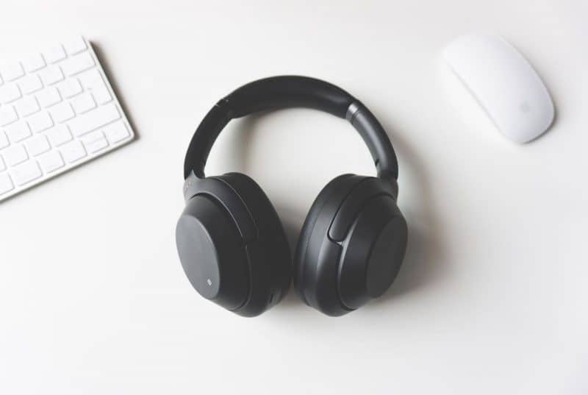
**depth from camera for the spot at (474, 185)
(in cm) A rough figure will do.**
71 centimetres

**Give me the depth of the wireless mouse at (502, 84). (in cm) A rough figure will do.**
71 centimetres

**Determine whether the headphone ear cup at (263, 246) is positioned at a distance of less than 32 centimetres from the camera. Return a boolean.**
False

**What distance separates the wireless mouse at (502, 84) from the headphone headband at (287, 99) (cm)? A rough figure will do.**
18 centimetres

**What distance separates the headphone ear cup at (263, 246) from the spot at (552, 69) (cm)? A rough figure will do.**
30 centimetres

